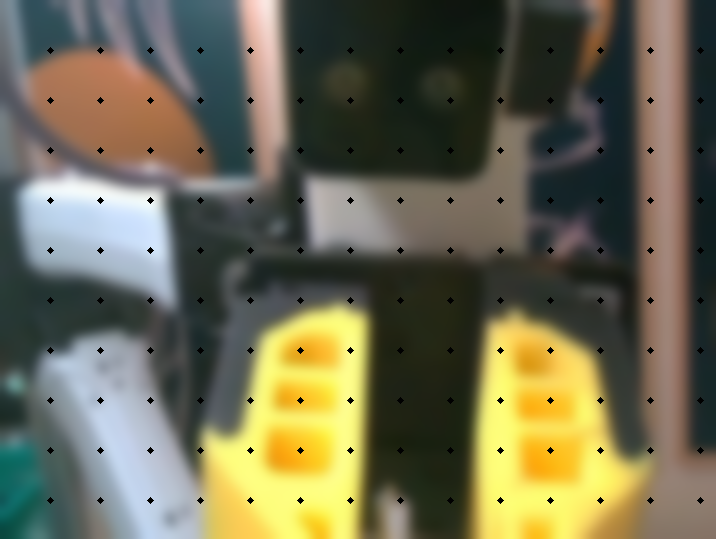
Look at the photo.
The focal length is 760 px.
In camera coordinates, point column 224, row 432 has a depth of 0.115 m.
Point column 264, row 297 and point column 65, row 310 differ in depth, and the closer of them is point column 264, row 297.
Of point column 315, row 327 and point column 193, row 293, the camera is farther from point column 193, row 293.
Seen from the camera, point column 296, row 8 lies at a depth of 0.136 m.
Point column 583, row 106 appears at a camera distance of 0.676 m.
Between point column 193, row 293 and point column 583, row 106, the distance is 0.481 m.
